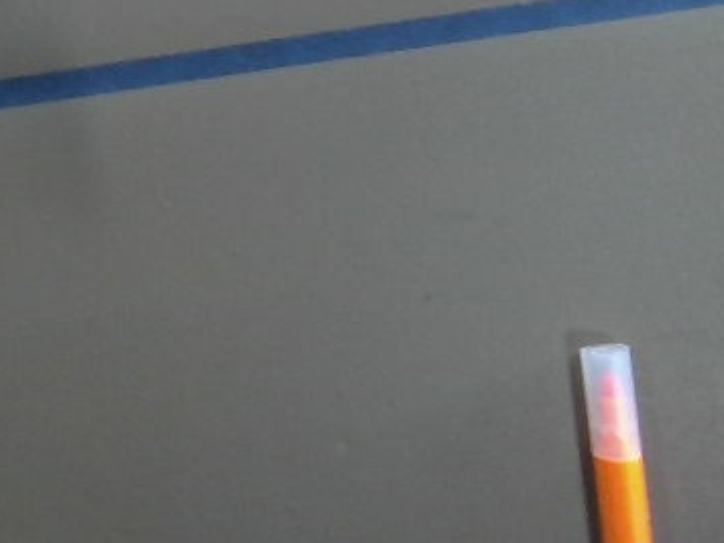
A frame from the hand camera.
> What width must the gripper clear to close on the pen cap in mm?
About 16 mm
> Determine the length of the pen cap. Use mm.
About 39 mm
